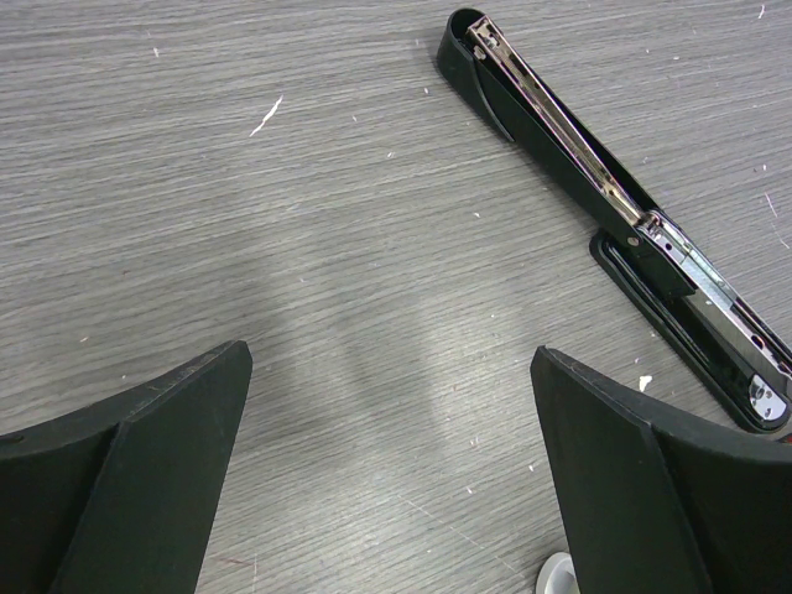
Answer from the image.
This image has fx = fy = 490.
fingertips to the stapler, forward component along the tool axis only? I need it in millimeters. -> Roughly 95 mm ahead of the tips.
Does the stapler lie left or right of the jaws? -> I'd say right.
